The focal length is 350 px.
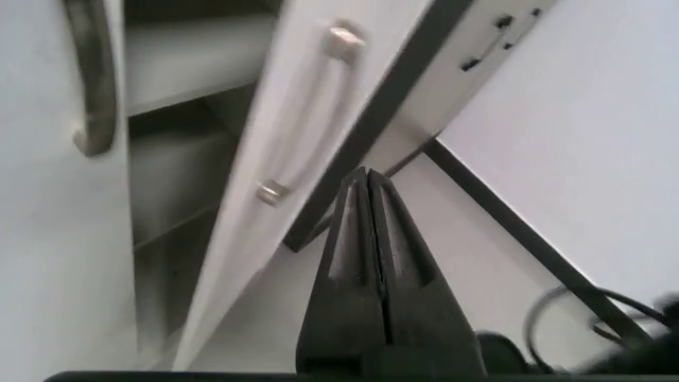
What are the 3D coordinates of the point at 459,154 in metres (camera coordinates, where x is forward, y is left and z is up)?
(1.447, -0.517, 0.177)

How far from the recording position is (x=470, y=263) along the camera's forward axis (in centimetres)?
124.1

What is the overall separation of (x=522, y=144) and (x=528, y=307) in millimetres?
614

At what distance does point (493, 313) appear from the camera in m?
1.17

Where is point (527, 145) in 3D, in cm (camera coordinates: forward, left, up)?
(128.4, -71.8, 19.0)

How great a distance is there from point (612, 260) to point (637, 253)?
0.09m

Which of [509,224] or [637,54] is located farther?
[509,224]

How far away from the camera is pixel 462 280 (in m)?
1.17

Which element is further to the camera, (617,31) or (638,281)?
(638,281)

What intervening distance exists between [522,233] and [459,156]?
0.43 m

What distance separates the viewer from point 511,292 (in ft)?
4.18

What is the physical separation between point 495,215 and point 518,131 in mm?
386

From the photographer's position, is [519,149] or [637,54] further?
[519,149]

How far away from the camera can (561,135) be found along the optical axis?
1206 millimetres

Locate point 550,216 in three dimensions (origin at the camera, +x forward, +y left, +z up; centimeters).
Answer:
(137.0, -85.7, -8.4)

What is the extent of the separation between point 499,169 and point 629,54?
1.770 feet

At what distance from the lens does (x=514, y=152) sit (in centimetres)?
132.3

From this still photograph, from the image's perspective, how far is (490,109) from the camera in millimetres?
1292

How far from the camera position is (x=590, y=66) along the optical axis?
1.07m

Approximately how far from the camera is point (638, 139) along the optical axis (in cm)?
109.2

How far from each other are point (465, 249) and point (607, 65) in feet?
2.44
